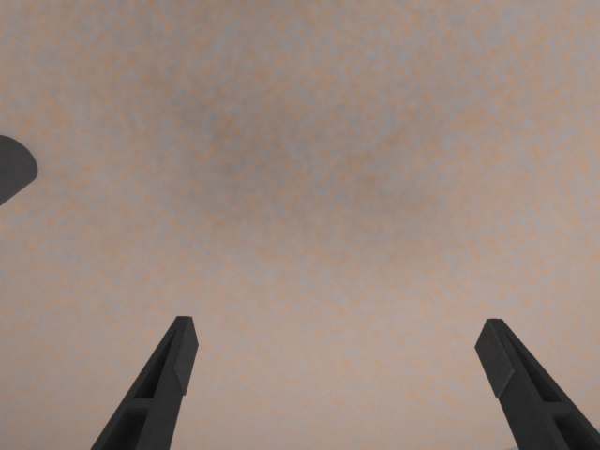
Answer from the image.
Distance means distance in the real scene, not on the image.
The vector from the spot at pixel [248, 361] to the spot at pixel [566, 262] has a length of 25.2cm.
In camera coordinates, the spot at pixel [22, 93] has a depth of 21.0cm.
The spot at pixel [23, 21] and the spot at pixel [586, 5] sit about 26.0cm from each other.
